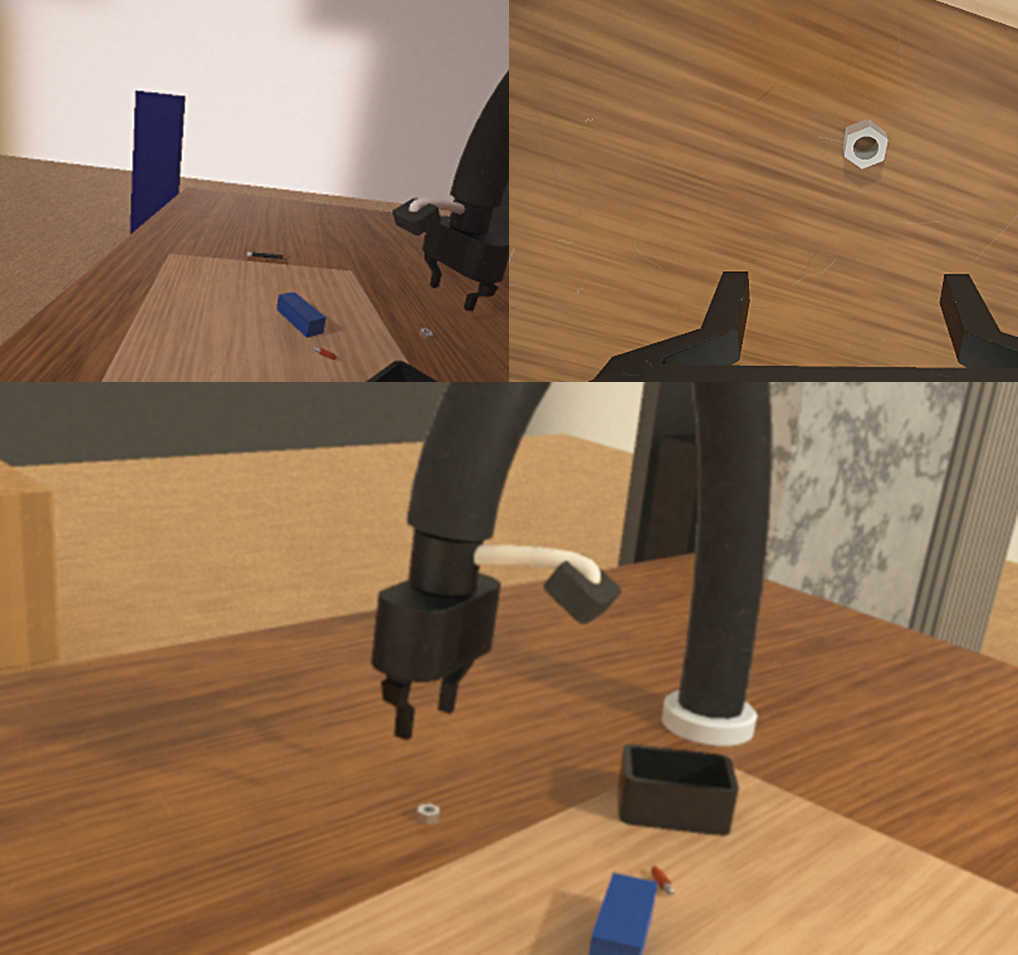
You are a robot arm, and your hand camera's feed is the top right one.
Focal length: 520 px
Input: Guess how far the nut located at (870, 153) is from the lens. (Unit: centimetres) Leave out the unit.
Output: 20.6
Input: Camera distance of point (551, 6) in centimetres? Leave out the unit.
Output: 19.2
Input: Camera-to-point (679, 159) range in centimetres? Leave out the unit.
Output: 21.8
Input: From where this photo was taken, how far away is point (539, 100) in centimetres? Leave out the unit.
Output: 21.0
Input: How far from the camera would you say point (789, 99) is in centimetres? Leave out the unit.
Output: 20.2
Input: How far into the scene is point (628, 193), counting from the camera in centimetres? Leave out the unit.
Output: 22.8
